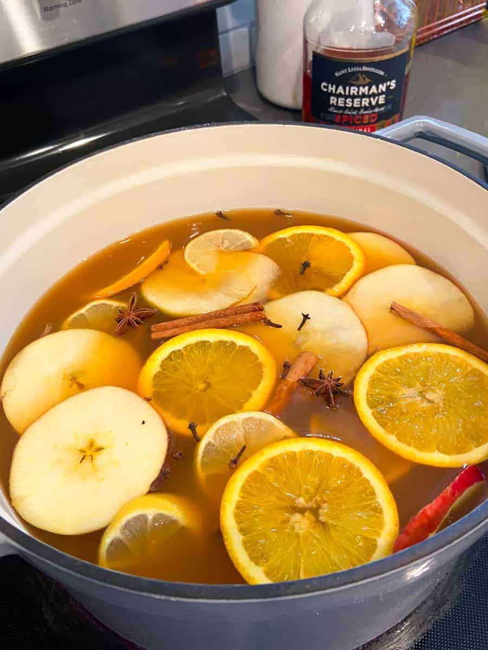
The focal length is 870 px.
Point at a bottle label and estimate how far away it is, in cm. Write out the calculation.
Pixel: (358, 91)
Endpoints: (312, 93), (403, 89)
Size in the image = sqrt((403 - 312)**2 + (93 - 89)**2) = 91 px
Physical size ~ 6.4 cm
Depth = focal length * physical size / size in the image = 870 * 6.4 / 91 = 61.2 cm
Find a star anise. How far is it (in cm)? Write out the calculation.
Pixel: (326, 387)
Endpoints: (302, 377), (350, 394)
Size in the image = sqrt((350 - 302)**2 + (394 - 377)**2) = 51 px
Physical size ~ 2.8 cm
Depth = focal length * physical size / size in the image = 870 * 2.8 / 51 = 47.8 cm
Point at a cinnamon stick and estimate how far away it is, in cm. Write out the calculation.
Pixel: (211, 320)
Endpoints: (151, 332), (263, 310)
Size in the image = sqrt((263 - 151)**2 + (332 - 310)**2) = 114 px
Physical size ~ 6.7 cm
Depth = focal length * physical size / size in the image = 870 * 6.7 / 114 = 51.1 cm
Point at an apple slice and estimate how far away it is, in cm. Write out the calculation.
Pixel: (87, 460)
Endpoints: (19, 513), (153, 408)
Size in the image = sqrt((153 - 19)**2 + (513 - 408)**2) = 170 px
Physical size ~ 8.7 cm
Depth = focal length * physical size / size in the image = 870 * 8.7 / 170 = 44.5 cm
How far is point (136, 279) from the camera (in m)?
0.549
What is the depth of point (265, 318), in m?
0.514
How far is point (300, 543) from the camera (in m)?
0.397
